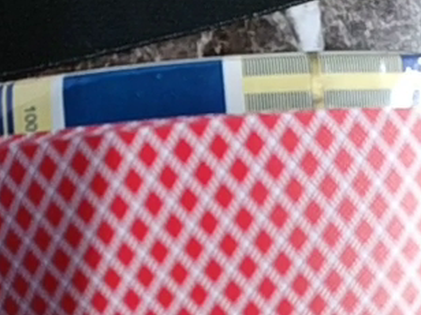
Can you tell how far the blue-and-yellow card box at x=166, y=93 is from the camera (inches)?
approx. 2.7in

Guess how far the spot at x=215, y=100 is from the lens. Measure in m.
approx. 0.068m

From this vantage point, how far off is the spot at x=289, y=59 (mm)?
approx. 67mm

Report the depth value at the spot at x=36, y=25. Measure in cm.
approx. 8.5cm

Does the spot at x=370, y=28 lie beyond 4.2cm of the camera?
yes

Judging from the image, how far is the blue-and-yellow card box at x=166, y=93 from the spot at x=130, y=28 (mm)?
approx. 24mm

